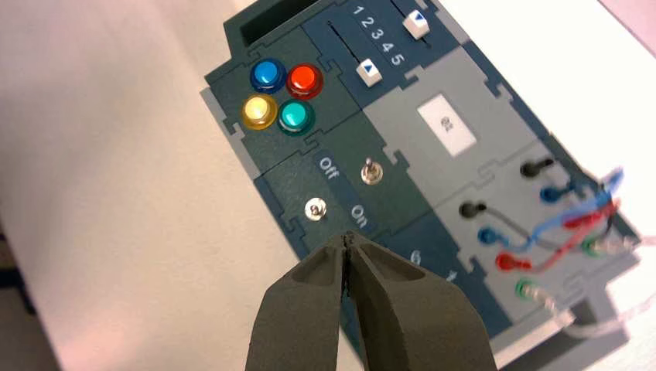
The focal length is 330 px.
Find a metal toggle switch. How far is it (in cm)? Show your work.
Pixel: (372, 172)
Edge pixels: (372, 159), (372, 184)
Apparent size = 184 − 159 = 25 px
True size ≈ 2.0 cm
Distance = focal length × true size ÷ apparent size = 330 × 2.0 ÷ 25 = 26.4 cm
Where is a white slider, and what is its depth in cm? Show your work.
Pixel: (369, 73)
Edge pixels: (361, 62), (376, 83)
Apparent size = √((376 − 361)² + (83 − 62)²) = 26 px
True size ≈ 2.1 cm
Distance = focal length × true size ÷ apparent size = 330 × 2.1 ÷ 26 = 26.7 cm
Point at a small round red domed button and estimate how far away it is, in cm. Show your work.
Pixel: (302, 77)
Edge pixels: (286, 81), (322, 81)
Apparent size = 322 − 286 = 36 px
True size ≈ 3.2 cm
Distance = focal length × true size ÷ apparent size = 330 × 3.2 ÷ 36 = 29.3 cm
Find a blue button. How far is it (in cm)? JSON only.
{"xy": [266, 75], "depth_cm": 28.7}
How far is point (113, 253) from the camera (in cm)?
38.1
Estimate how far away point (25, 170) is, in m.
0.42
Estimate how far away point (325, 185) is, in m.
0.27
